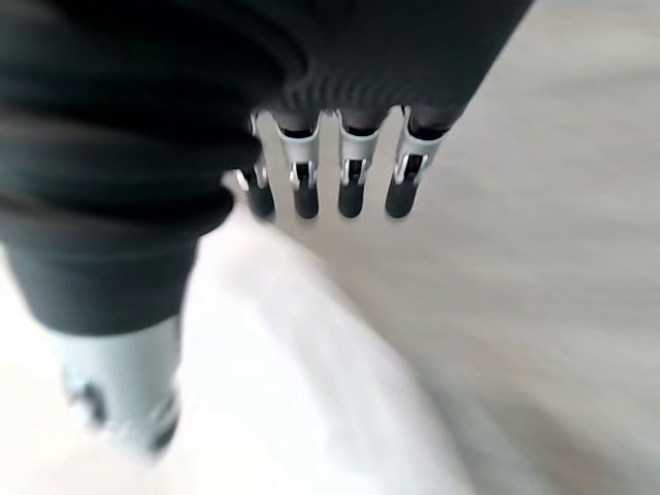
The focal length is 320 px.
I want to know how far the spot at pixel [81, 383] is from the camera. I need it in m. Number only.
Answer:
0.082
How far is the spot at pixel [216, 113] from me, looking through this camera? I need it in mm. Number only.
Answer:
56
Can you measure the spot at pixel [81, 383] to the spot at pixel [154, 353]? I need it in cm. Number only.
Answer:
1.9
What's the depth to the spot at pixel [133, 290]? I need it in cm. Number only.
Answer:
6.4
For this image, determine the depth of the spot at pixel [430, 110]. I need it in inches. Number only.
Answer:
3.5
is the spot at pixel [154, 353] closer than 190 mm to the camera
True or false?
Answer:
true
